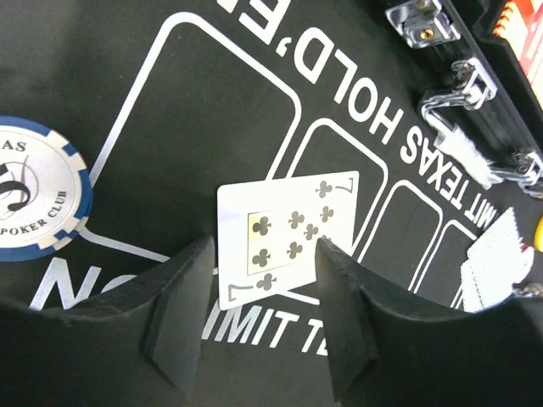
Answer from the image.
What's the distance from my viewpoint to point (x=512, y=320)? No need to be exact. about 3 cm
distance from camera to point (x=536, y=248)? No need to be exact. about 37 cm
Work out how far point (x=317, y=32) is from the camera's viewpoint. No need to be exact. about 15 cm
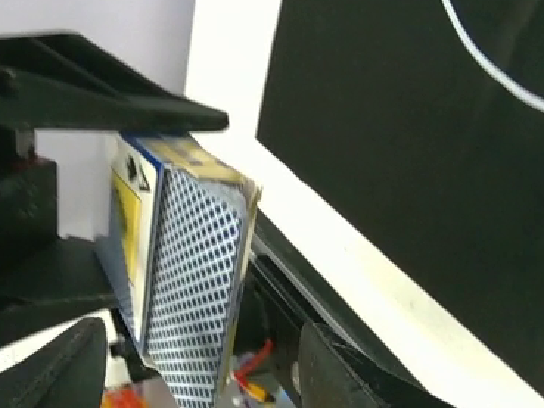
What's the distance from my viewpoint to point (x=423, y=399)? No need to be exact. about 9 cm
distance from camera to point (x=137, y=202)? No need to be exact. about 20 cm
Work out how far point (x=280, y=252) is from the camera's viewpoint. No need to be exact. about 53 cm
